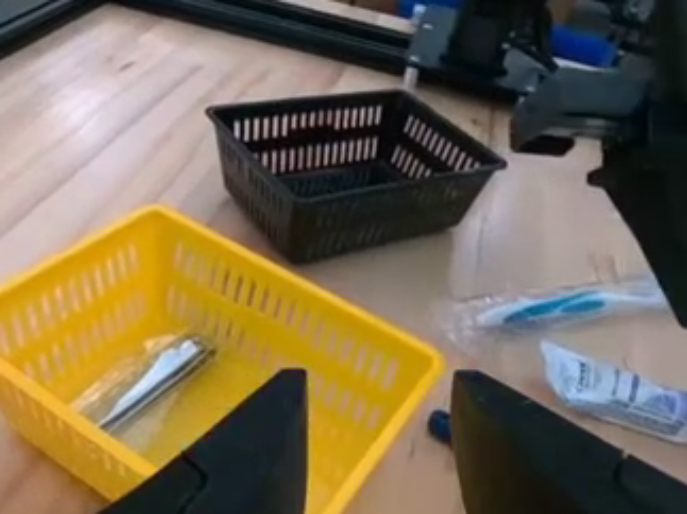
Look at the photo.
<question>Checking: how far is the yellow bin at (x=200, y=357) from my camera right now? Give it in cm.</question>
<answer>30.7 cm</answer>
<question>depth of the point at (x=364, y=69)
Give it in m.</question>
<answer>0.660 m</answer>
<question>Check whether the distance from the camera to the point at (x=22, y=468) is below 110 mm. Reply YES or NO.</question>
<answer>NO</answer>
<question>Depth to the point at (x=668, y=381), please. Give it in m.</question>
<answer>0.373 m</answer>
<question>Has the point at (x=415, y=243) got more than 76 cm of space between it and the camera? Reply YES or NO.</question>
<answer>NO</answer>
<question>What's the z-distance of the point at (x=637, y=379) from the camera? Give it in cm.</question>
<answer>34.1 cm</answer>
